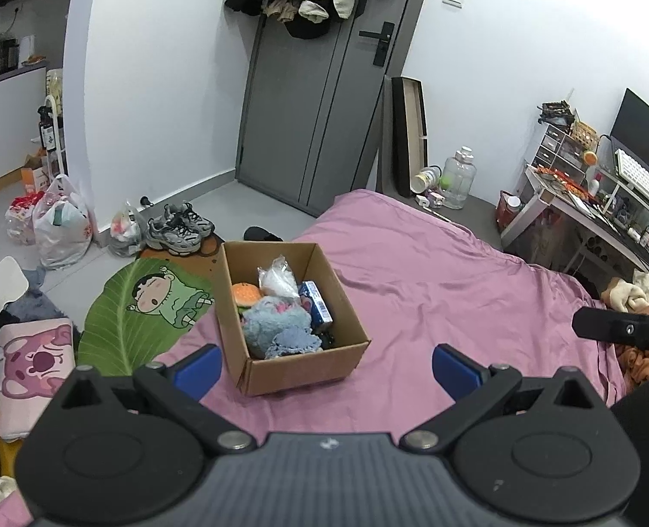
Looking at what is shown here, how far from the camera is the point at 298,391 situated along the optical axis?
1.349 feet

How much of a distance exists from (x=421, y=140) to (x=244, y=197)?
3.217 feet

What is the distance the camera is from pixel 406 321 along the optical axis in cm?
55.6

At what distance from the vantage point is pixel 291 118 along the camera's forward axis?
151.1cm

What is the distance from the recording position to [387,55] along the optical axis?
114.6 cm

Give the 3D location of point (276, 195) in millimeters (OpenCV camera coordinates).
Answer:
(-273, -387, 1774)

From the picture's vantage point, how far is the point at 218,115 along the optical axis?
4.776ft

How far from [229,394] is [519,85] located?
1385 millimetres

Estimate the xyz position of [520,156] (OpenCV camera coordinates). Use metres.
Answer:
(0.807, -0.450, 1.094)

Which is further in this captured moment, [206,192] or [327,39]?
[206,192]

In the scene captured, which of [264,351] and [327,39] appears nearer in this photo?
[264,351]

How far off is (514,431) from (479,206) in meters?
1.30

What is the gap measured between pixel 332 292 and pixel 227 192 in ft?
4.69

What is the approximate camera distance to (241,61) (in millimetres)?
1373

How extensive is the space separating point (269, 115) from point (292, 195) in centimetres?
46.2

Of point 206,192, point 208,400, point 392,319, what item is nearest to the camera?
point 208,400

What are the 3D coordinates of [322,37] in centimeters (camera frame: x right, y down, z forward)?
(-1.4, -105.3, 122.0)

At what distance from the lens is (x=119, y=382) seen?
0.08m

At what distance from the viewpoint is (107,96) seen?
86.0 centimetres

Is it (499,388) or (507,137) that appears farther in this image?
(507,137)

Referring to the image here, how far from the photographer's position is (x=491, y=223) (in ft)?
3.55

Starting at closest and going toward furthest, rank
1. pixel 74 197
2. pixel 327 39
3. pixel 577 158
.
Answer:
pixel 577 158 < pixel 74 197 < pixel 327 39

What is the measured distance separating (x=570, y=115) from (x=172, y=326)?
63.23 inches
